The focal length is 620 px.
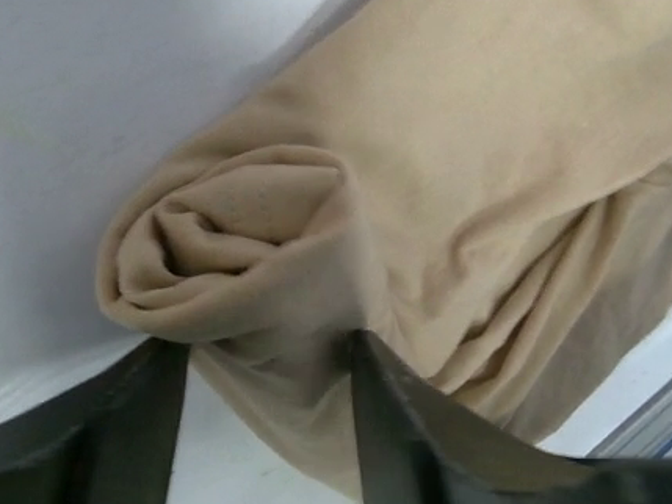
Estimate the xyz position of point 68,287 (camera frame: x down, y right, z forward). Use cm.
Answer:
(0.8, -6.1, 13.4)

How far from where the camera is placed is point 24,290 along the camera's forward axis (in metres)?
0.13

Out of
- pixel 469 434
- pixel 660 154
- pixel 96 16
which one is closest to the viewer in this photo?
pixel 469 434

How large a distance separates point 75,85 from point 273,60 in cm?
4.3

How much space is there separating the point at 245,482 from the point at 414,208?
109 millimetres

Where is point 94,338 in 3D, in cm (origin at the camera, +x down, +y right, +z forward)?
(2.1, -5.9, 14.4)

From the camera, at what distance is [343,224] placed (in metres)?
0.14

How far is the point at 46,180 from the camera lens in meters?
0.12

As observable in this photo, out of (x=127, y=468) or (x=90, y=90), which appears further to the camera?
(x=90, y=90)

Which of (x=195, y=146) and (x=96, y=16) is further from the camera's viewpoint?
(x=195, y=146)

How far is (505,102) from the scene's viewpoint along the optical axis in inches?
6.85

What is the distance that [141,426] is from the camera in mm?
104

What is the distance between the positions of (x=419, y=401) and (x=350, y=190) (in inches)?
2.30

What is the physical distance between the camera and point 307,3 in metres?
0.14

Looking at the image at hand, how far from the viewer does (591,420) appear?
13.24 inches

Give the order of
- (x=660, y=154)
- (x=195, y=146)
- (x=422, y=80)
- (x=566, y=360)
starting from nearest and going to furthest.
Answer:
(x=195, y=146)
(x=422, y=80)
(x=660, y=154)
(x=566, y=360)

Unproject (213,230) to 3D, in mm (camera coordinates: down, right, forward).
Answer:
(-5, -27, 136)

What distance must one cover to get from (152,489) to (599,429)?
30.3 centimetres

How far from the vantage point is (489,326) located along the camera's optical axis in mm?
218

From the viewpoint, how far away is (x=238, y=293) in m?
0.13

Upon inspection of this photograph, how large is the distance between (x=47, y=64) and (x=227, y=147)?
1.59 inches

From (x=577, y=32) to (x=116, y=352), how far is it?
0.15m
